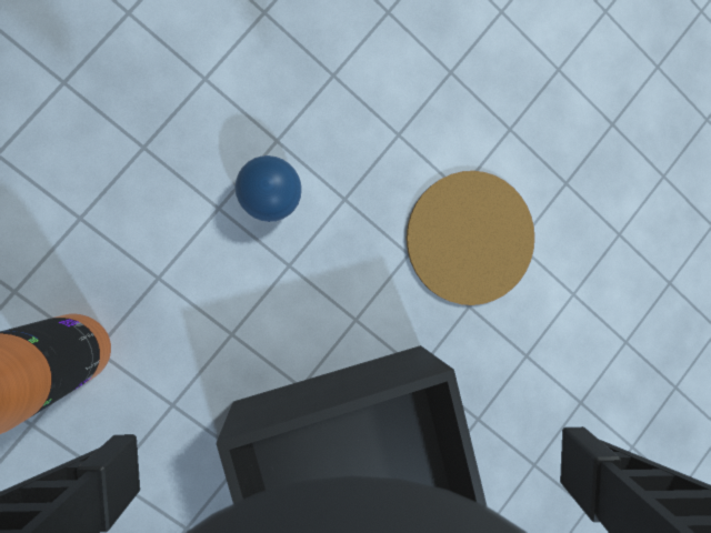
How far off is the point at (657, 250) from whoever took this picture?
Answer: It's roughly 0.313 metres from the lens.
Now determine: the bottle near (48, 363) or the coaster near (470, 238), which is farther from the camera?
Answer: The coaster.
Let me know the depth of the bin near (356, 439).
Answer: 0.278 metres.
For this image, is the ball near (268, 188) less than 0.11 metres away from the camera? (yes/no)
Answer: no
